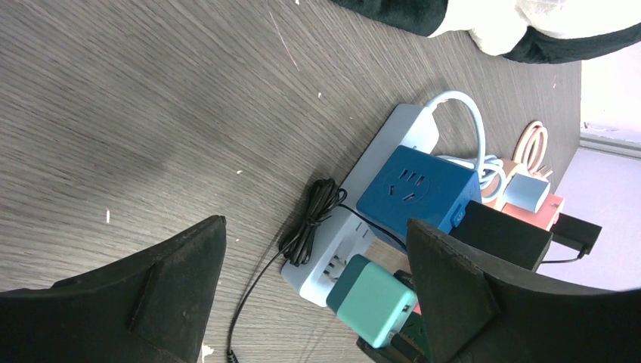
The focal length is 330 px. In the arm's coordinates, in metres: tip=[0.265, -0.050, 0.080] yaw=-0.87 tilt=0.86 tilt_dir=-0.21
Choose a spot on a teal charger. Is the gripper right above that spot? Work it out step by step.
Teal charger: at (373, 302)
Spot straight below the gripper: (240, 182)
Offset right in the picture ≈ 0.041 m
Offset up in the picture ≈ -0.069 m
Picture right, in the arm's axes = (cos(yaw), sin(yaw)) = (cos(-0.87), sin(-0.87)) = (0.645, -0.764)
Picture up, in the arm's axes = (-sin(yaw), cos(yaw)) = (0.764, 0.645)
Move = offset right × picture right + offset up × picture up = 0.041 × (0.645, -0.764) + (-0.069) × (0.764, 0.645) = (-0.026, -0.076) m
Goal = tip + move = (0.265, -0.050) + (-0.026, -0.076) = (0.239, -0.126) m
Distance to move = √((-0.026)² + (-0.076)²) = 0.080 m
Lined up (within 0.02 m)? 0.080 ≥ 0.02, so no
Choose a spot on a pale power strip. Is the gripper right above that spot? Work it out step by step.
Pale power strip: at (343, 238)
Spot straight below the gripper: (240, 182)
Offset right in the picture ≈ 0.063 m
Offset up in the picture ≈ -0.053 m
Picture right, in the arm's axes = (cos(yaw), sin(yaw)) = (cos(-0.87), sin(-0.87)) = (0.645, -0.764)
Picture up, in the arm's axes = (-sin(yaw), cos(yaw)) = (0.764, 0.645)
Move = offset right × picture right + offset up × picture up = 0.063 × (0.645, -0.764) + (-0.053) × (0.764, 0.645) = (0.000, -0.082) m
Goal = tip + move = (0.265, -0.050) + (0.000, -0.082) = (0.265, -0.132) m
Distance to move = √(0.000² + (-0.082)²) = 0.082 m
Lined up (within 0.02 m)? 0.082 ≥ 0.02, so no
